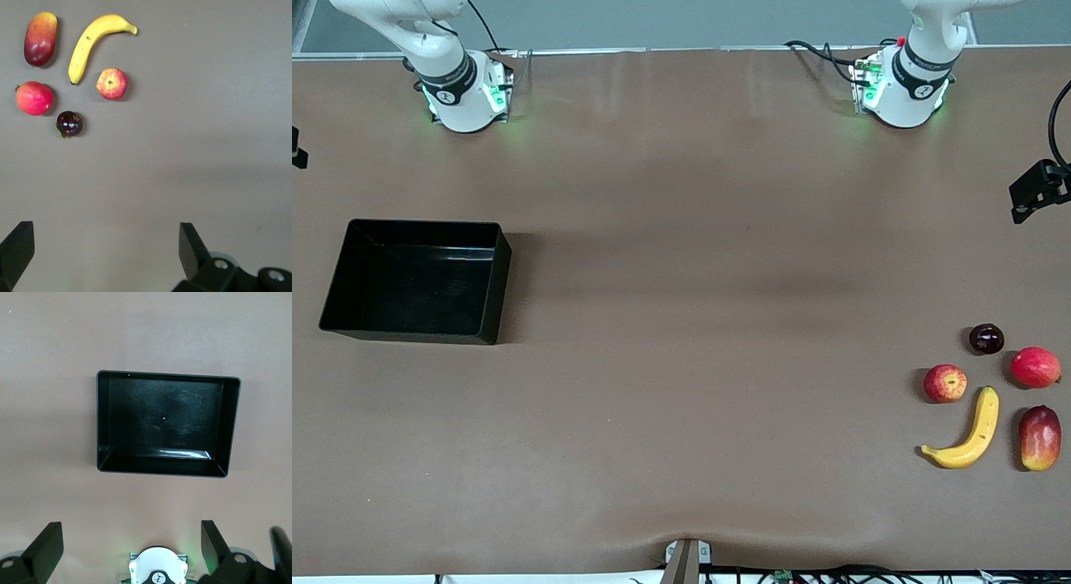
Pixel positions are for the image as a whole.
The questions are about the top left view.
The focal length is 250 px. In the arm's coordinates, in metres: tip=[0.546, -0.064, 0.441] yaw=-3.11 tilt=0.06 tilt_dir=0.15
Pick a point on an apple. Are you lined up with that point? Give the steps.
Apple: at (111, 83)
Spot straight below the gripper: (128, 149)
Error right in the picture: about -0.031 m
Error up in the picture: about 0.152 m
Picture right, in the arm's axes = (cos(yaw), sin(yaw)) = (cos(-3.11), sin(-3.11)) = (-1.000, -0.032)
Picture up, in the arm's axes = (-sin(yaw), cos(yaw)) = (0.032, -1.000)
Move = error right * picture right + error up * picture up = -0.031 * (-1.000, -0.032) + 0.152 * (0.032, -1.000) = (0.036, -0.151) m
New position = tip + move = (0.546, -0.064) + (0.036, -0.151) = (0.582, -0.215) m
Distance to move = sqrt(0.036^2 + (-0.151)^2) = 0.155 m
Lined up (within 0.02 m)? 0.155 >= 0.02, so no
